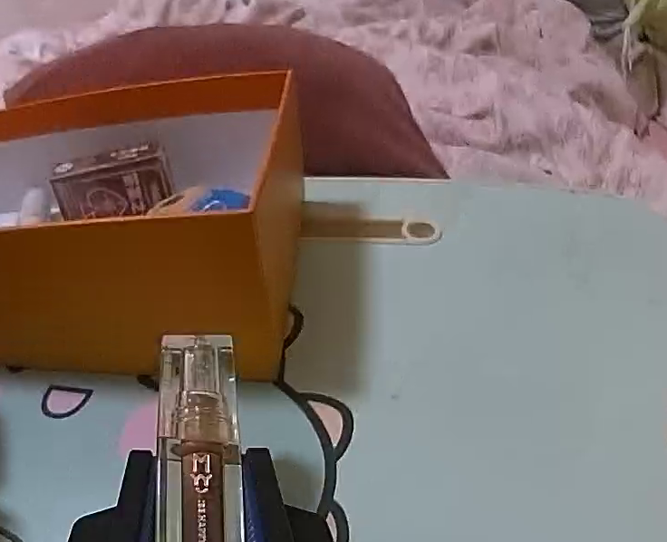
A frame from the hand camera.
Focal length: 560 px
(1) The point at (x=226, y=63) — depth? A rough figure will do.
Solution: Along the camera's viewing axis, the point at (x=226, y=63) is 12 inches out.
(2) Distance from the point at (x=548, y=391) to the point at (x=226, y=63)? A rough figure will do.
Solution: distance from the point at (x=226, y=63) to the point at (x=548, y=391) is roughly 10 inches
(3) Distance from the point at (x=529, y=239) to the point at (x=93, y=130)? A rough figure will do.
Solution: The distance of the point at (x=93, y=130) from the point at (x=529, y=239) is about 9 inches.
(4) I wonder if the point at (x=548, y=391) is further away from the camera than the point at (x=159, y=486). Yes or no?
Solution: yes
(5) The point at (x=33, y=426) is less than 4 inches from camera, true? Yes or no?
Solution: no
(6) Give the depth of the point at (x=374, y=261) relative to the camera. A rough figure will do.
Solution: The depth at the point at (x=374, y=261) is 9 inches.
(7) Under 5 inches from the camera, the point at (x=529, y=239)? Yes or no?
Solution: no
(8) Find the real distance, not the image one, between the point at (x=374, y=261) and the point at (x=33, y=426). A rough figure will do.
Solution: As the crow flies, the point at (x=374, y=261) to the point at (x=33, y=426) is 6 inches.
